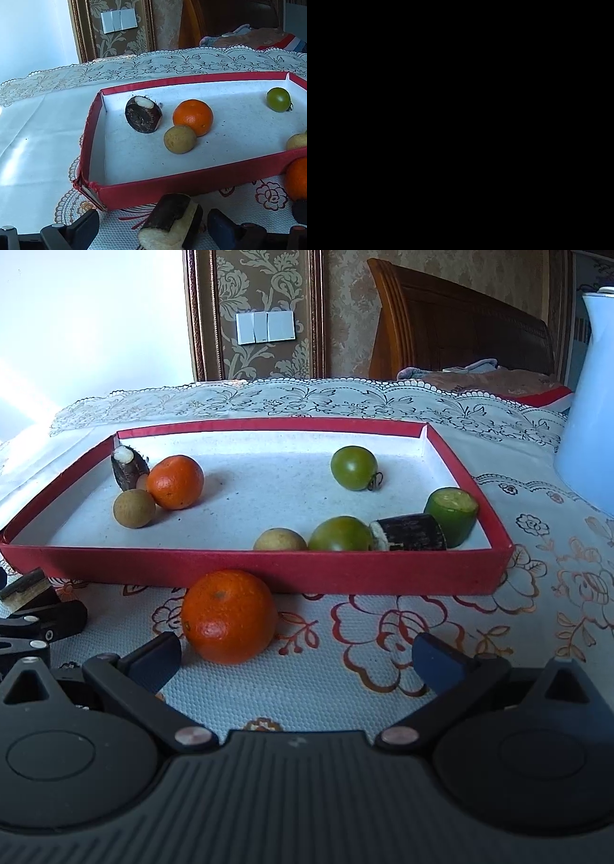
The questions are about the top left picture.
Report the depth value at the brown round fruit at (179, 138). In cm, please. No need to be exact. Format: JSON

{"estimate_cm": 21}

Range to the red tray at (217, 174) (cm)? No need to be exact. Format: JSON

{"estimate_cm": 16}

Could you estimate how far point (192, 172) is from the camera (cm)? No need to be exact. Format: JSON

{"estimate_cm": 15}

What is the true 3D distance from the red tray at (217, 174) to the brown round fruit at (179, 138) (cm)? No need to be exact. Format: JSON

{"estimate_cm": 6}

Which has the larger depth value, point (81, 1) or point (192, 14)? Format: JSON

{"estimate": "point (192, 14)"}

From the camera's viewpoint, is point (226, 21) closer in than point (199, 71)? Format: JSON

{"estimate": false}

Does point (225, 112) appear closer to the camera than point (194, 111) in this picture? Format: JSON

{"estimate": false}

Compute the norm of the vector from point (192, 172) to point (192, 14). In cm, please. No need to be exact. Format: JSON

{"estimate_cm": 118}

